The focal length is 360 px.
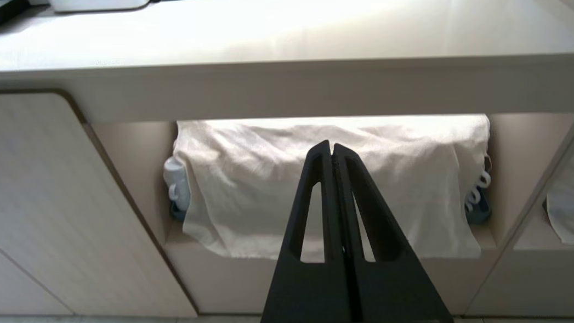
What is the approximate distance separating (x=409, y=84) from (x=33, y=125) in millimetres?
610

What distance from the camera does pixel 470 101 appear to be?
21.01 inches

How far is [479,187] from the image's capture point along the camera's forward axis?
0.831m

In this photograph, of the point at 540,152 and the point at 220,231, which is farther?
the point at 220,231

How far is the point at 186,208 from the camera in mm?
895

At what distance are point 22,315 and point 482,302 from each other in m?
1.493

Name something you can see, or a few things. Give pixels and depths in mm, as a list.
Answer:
- desk [300, 28]: 581 mm

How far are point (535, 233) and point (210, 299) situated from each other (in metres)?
0.896

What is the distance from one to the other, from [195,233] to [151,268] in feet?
0.530

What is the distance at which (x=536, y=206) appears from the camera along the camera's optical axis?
696 mm

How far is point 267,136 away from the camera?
86.6 cm

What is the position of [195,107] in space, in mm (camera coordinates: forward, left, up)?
(572, 144, 85)

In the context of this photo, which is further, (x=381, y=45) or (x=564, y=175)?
(x=564, y=175)

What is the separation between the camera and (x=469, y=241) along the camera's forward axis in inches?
32.05

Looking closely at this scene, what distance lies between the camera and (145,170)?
31.30 inches

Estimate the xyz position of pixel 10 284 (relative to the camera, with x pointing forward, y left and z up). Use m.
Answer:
(1.051, 0.799, -0.358)

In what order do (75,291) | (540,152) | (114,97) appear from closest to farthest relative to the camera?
(114,97)
(540,152)
(75,291)

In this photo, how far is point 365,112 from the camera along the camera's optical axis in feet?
1.835
